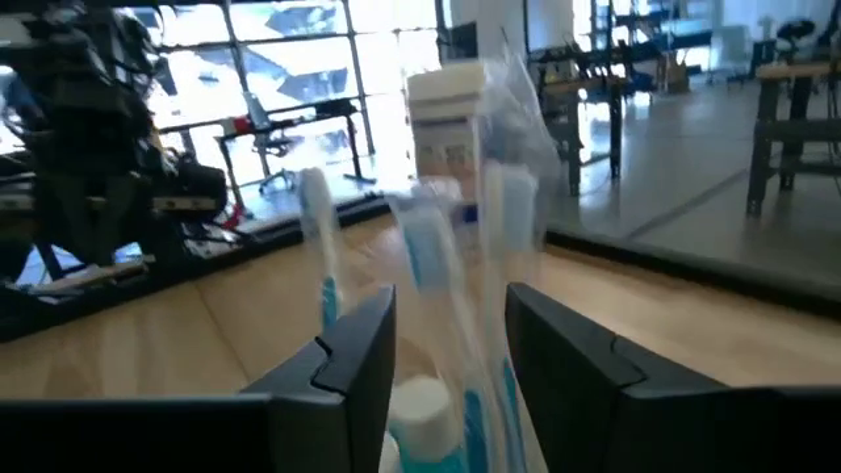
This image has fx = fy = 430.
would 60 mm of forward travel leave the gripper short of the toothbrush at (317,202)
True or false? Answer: True.
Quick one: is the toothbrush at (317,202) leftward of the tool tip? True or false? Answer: True.
